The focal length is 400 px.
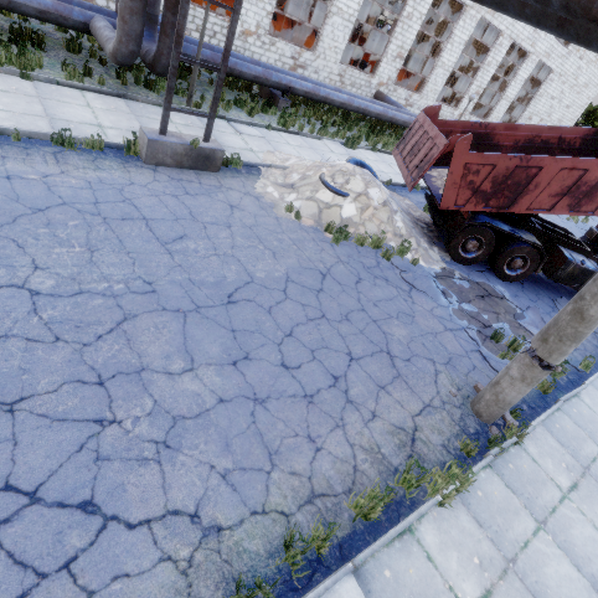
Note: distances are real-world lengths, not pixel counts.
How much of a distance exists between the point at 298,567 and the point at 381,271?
6.62 meters

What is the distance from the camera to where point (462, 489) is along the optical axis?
514 centimetres

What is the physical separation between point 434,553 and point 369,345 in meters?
3.27

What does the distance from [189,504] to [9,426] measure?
74.3 inches

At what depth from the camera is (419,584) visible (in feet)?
13.7

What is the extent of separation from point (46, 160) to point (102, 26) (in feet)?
19.1

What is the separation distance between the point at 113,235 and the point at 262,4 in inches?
620

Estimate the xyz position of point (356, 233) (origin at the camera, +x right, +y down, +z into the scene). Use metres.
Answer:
(1.51, -1.67, 10.09)

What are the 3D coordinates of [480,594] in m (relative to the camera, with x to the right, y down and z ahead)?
(2.06, 3.33, 4.33)

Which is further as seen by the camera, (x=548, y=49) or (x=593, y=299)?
(x=548, y=49)

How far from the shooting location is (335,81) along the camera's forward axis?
70.8 ft

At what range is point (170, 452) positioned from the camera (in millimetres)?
4370

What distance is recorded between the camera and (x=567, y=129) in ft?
37.4

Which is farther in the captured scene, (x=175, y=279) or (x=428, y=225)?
(x=428, y=225)

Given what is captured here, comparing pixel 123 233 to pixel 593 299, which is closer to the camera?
pixel 593 299

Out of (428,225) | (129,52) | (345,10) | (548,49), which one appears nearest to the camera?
(129,52)

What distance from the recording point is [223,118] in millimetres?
12907

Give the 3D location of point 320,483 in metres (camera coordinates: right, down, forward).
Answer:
(0.27, 2.18, 4.69)

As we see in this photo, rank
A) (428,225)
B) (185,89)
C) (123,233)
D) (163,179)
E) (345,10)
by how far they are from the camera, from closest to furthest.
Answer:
1. (123,233)
2. (163,179)
3. (428,225)
4. (185,89)
5. (345,10)

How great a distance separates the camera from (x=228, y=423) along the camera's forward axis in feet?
16.0

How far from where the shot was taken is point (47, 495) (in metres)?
3.72

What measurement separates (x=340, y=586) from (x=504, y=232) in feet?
34.1

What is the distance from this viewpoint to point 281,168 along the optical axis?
1144 cm
